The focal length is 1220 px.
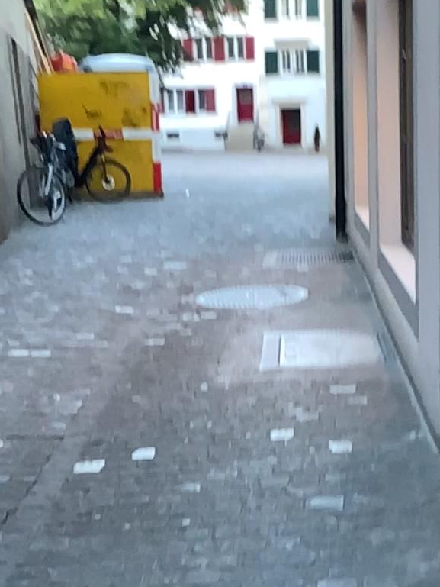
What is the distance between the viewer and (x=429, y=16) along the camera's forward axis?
3.76m

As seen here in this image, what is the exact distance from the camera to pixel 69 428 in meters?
4.58

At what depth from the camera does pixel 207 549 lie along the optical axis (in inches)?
130

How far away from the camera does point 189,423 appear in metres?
4.53

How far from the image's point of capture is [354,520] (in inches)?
135
